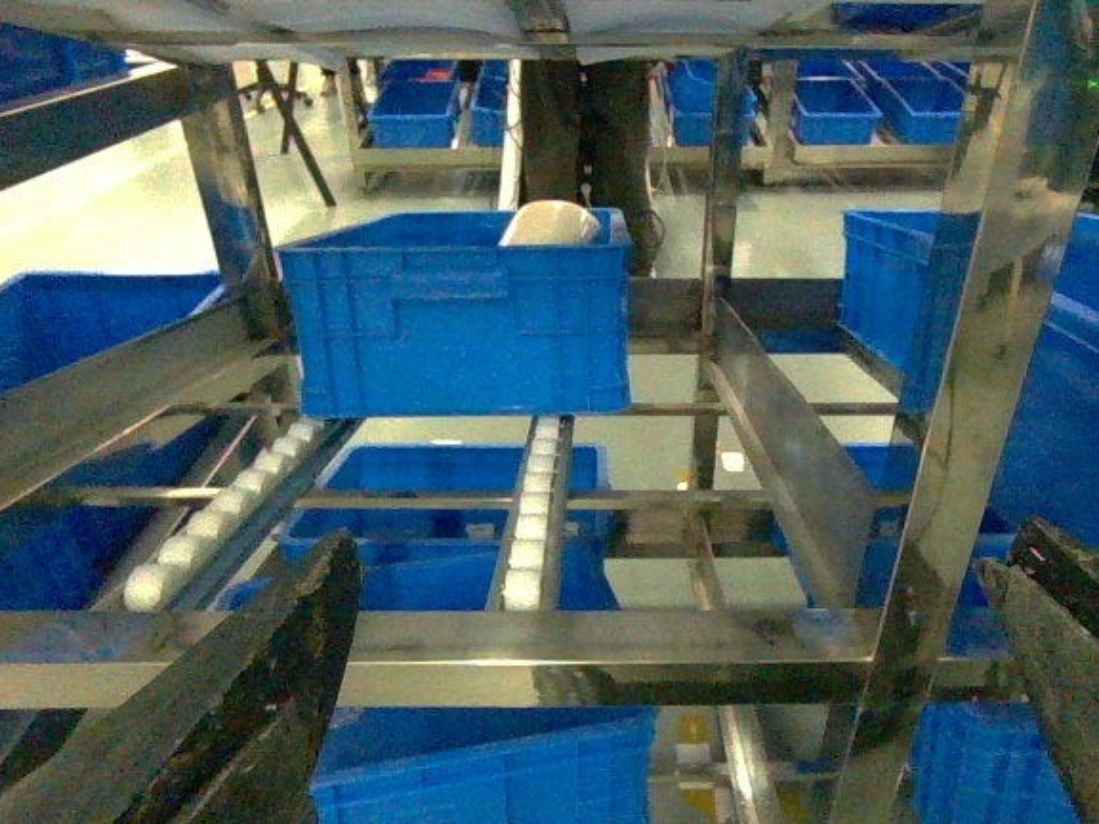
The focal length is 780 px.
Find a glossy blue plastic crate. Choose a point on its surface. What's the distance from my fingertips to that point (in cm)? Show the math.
Where the fingertips would meet: pixel (684, 560), depth ≈ 10.0 cm
Glossy blue plastic crate: pixel (420, 317), depth ≈ 70.2 cm
Ahead = object depth - fingertip depth = 70.2 - 10.0 = 60.2 cm
Right of the fingertips ≈ -18.6 cm
Down from the fingertips ≈ -8.4 cm
Distance = sqrt(ahead^2 + right^2 + down^2) = sqrt(60.2^2 + (-18.6)^2 + (-8.4)^2) = 63.6 cm
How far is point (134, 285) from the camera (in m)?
1.172
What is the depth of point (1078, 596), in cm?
8.7
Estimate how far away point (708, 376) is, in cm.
103.5
